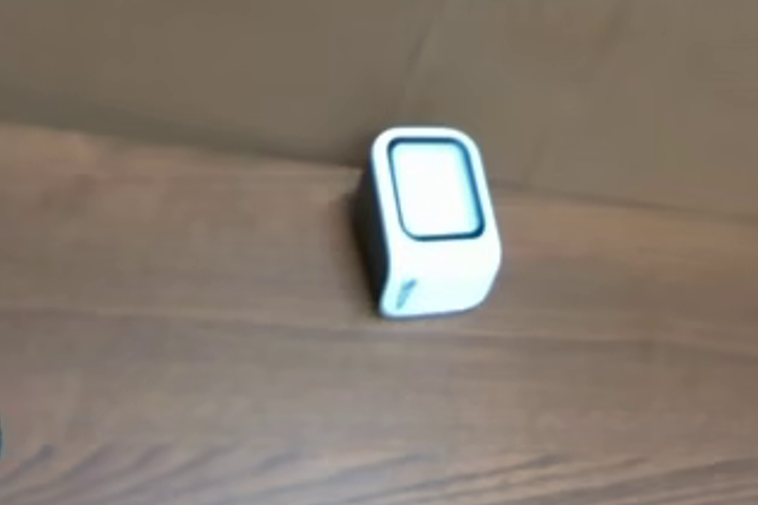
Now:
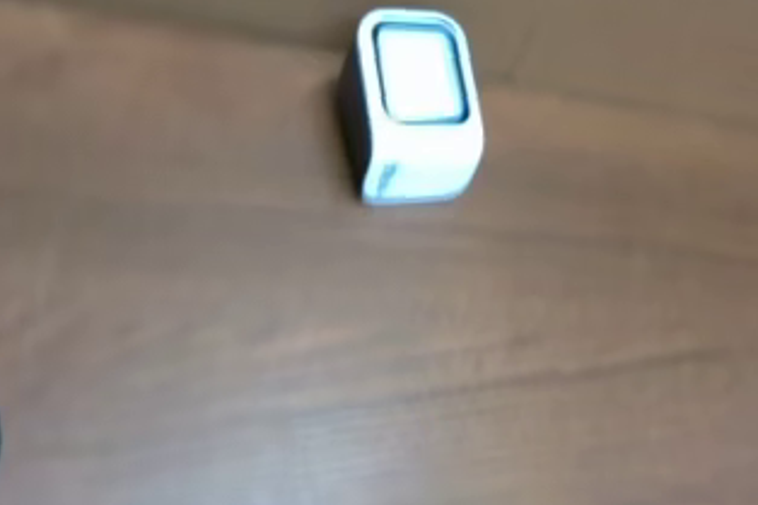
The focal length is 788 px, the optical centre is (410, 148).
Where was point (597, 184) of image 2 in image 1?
[616, 290]
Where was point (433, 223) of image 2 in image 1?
[452, 335]
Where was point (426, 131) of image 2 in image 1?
[442, 247]
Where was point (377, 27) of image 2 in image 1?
[391, 145]
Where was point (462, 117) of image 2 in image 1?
[478, 230]
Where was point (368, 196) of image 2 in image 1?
[386, 312]
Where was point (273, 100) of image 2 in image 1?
[292, 216]
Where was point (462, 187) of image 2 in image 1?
[480, 299]
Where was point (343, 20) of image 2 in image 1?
[358, 136]
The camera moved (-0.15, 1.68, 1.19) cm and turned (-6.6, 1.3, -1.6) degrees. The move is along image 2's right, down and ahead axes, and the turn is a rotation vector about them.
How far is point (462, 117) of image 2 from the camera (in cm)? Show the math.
In image 1: (478, 230)
Lens distortion: small
Without the rotation = (478, 230) rotated by (6.6, -1.3, 1.6) degrees = (459, 140)
Parallax in y = 140 - 117 = 23 px
Pixels from centre = 140 - 148 = -8 px
Depth = (focal length * move down - pixels from centre * move ahead) / parallax = (788 * 1.68 - (-8) * 1.19) / 23 = (1323.84 - (-9.52)) / 23 = 1333.36 / 23 = 58.0 cm
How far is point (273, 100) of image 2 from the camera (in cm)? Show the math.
In image 1: (292, 216)
Lens distortion: small
Without the rotation = (292, 216) rotated by (6.6, -1.3, 1.6) degrees = (273, 122)
Parallax in y = 122 - 100 = 22 px
Pixels from centre = 122 - 148 = -26 px
Depth = (focal length * move down - pixels from centre * move ahead) / parallax = (788 * 1.68 - (-26) * 1.19) / 22 = (1323.84 - (-30.94)) / 22 = 1354.78 / 22 = 61.6 cm
